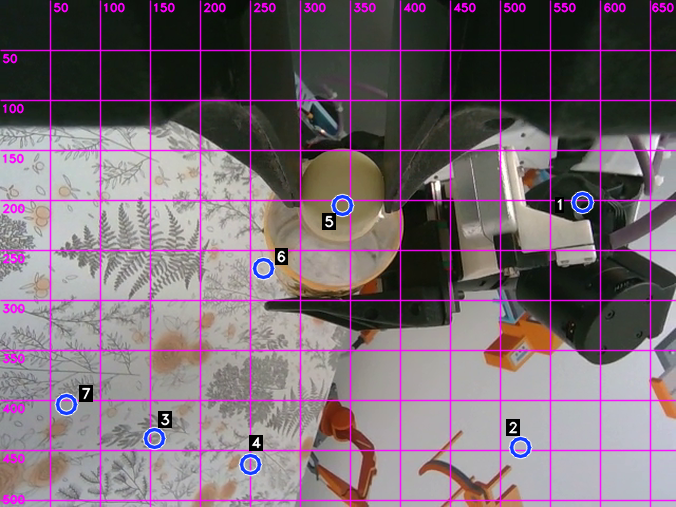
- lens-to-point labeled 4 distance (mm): 601
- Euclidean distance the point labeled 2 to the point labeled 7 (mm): 608
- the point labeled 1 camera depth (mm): 250
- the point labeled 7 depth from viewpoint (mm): 374
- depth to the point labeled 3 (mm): 458
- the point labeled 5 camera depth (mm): 140
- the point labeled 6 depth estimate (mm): 564
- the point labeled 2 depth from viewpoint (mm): 631
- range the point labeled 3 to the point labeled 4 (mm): 190
